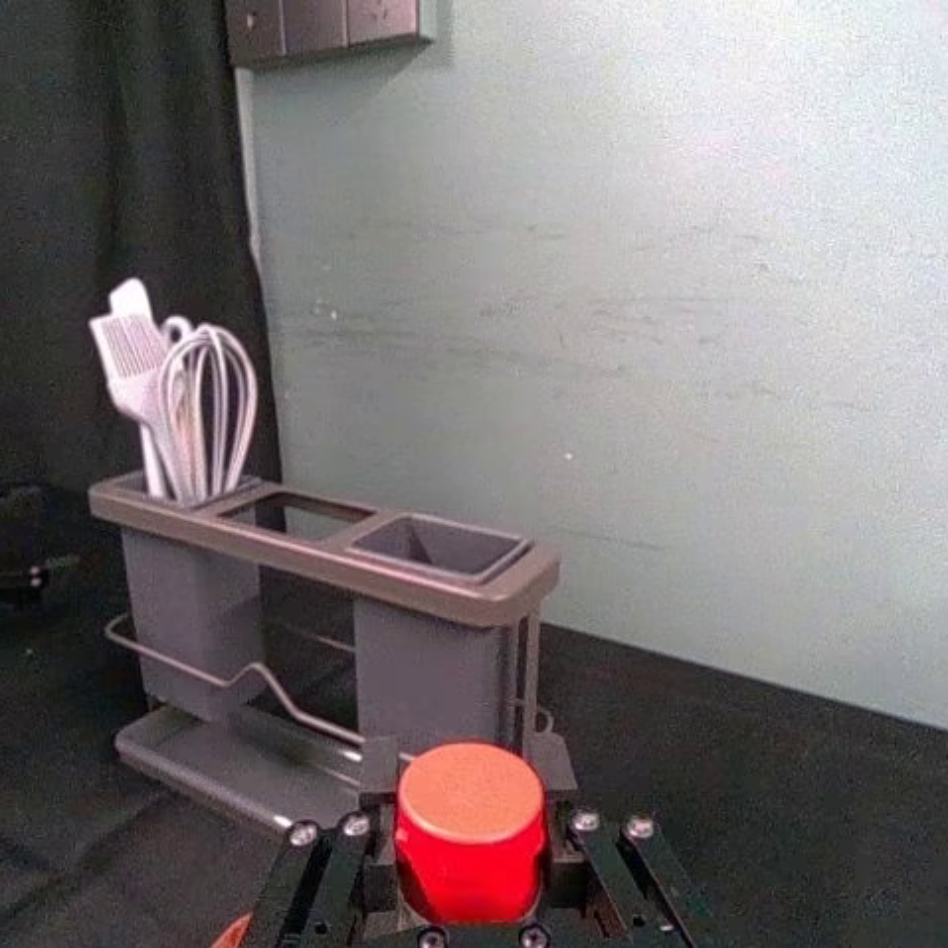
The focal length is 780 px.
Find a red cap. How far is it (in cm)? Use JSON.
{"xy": [472, 800], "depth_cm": 13.6}
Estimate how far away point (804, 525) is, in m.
0.748
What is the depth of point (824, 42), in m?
0.637
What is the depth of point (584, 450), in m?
0.846
